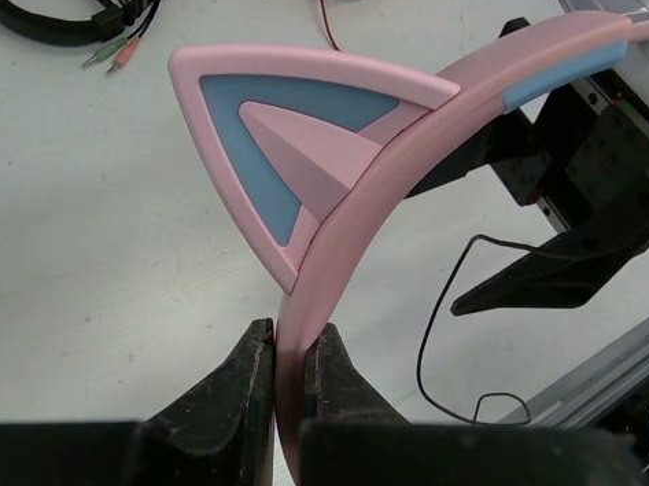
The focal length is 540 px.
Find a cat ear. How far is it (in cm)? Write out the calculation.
Position in the image: (287, 120)
Opposite edges: (203, 47), (358, 177)
Size in the image = √((358 - 203)² + (177 - 47)²) = 202 px
Physical size ≈ 3.8 cm
Distance from the camera = focal length × physical size / size in the image = 540 × 3.8 / 202 = 10.2 cm
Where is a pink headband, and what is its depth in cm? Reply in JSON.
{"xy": [464, 96], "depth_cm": 9.9}
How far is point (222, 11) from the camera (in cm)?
51.7
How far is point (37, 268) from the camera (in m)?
0.41
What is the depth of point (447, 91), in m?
0.10
